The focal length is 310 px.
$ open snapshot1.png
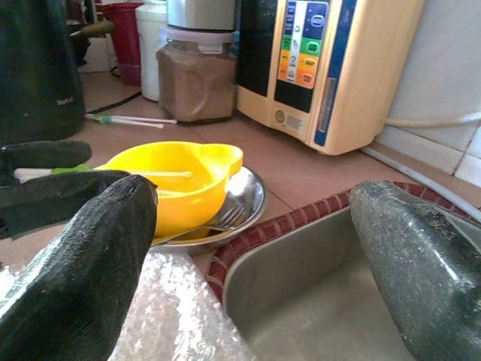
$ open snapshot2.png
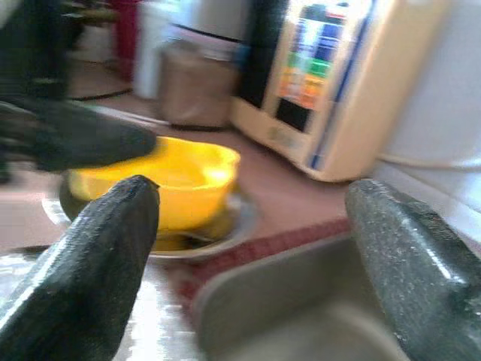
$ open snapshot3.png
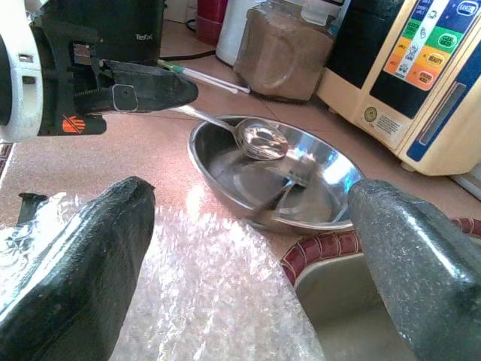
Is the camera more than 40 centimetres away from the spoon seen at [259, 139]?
no
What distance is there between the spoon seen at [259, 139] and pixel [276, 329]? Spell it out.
twenty centimetres
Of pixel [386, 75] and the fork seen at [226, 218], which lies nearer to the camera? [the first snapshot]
the fork seen at [226, 218]
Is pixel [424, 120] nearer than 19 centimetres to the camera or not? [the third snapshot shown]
no
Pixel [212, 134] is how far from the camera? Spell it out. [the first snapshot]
forty-nine centimetres
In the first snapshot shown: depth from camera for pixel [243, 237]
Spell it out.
twenty-nine centimetres
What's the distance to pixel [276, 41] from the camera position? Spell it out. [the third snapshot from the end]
forty-two centimetres
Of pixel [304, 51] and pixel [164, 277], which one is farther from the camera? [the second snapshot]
pixel [304, 51]
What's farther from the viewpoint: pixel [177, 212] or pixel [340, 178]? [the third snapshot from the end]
pixel [340, 178]
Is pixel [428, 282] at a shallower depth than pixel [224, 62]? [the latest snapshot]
yes
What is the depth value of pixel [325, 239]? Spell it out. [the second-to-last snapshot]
thirty-three centimetres
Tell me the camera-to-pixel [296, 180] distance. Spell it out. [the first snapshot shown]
thirty-eight centimetres
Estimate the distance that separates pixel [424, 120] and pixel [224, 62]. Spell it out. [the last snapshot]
thirty-seven centimetres
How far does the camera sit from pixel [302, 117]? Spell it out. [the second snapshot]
forty centimetres
